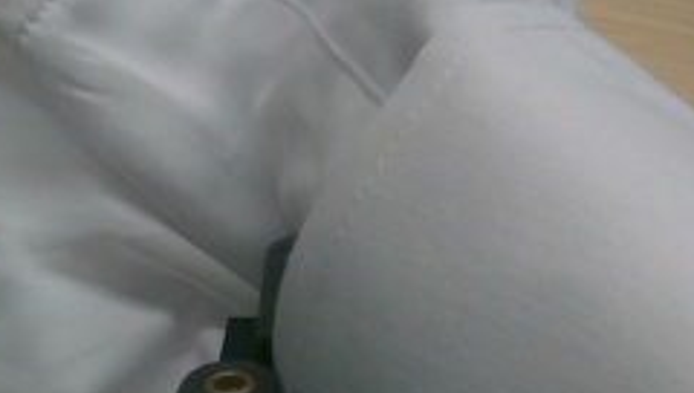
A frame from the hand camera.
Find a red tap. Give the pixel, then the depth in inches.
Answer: There isn't a red tap in this view.
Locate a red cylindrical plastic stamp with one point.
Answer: I can't tell, because I don't see any red cylindrical plastic stamp.
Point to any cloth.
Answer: (550,319)
